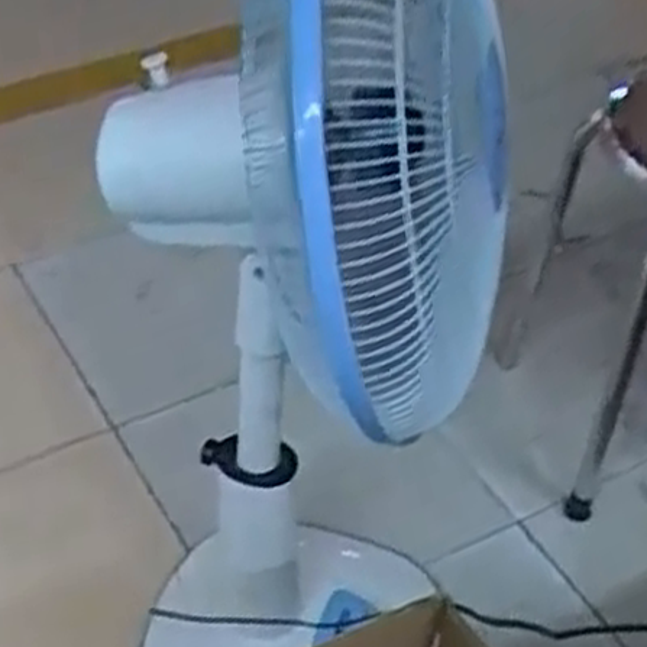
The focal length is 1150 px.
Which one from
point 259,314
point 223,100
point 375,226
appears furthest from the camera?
point 259,314

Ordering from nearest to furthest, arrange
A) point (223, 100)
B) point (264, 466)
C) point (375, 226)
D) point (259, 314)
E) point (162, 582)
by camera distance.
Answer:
point (375, 226)
point (223, 100)
point (259, 314)
point (264, 466)
point (162, 582)

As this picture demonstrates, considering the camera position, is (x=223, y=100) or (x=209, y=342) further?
(x=209, y=342)

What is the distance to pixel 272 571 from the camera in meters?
1.20

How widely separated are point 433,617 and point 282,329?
28.1cm

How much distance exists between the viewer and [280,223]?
2.659ft

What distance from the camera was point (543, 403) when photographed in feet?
5.05

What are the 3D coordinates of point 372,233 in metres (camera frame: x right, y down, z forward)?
(0.027, -0.050, 0.658)

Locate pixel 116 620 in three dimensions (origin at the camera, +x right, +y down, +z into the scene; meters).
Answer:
(-0.260, 0.373, 1.417)

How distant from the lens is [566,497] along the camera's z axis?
1523 mm

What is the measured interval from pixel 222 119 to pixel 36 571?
876mm

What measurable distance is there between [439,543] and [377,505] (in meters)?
0.10

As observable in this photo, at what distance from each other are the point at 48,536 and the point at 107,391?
230 millimetres

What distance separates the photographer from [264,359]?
101.2cm

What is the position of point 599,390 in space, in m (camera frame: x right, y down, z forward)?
(0.348, 0.085, 1.480)

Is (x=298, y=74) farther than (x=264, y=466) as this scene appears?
No

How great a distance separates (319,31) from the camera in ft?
2.18

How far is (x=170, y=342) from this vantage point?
1707 millimetres

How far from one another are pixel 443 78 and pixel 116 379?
1039mm

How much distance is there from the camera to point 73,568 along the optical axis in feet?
4.90

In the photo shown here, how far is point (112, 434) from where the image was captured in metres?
1.61

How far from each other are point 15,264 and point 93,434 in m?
0.36

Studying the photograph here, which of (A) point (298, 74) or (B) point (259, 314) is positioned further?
(B) point (259, 314)
